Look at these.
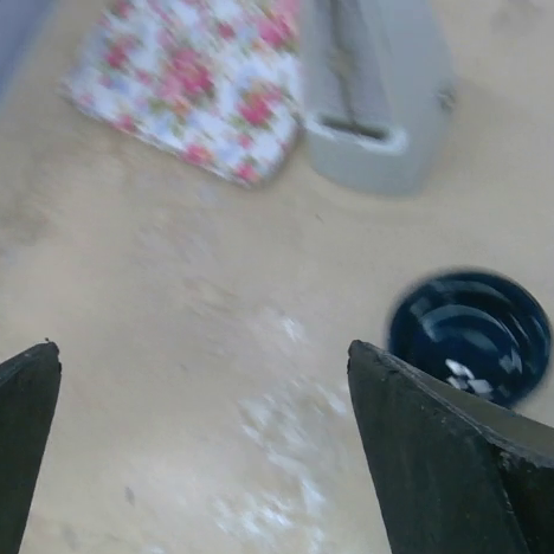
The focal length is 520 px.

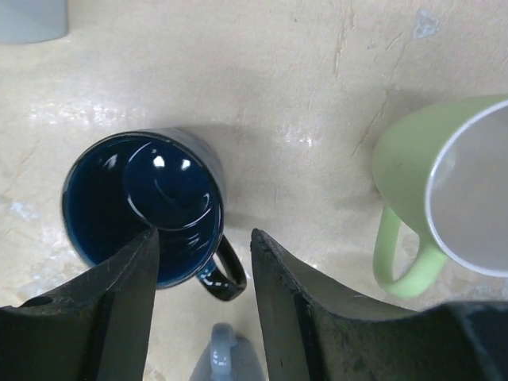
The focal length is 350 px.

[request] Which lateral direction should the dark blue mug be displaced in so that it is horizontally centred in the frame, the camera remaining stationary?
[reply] right
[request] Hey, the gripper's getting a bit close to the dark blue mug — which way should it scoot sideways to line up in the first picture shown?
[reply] right
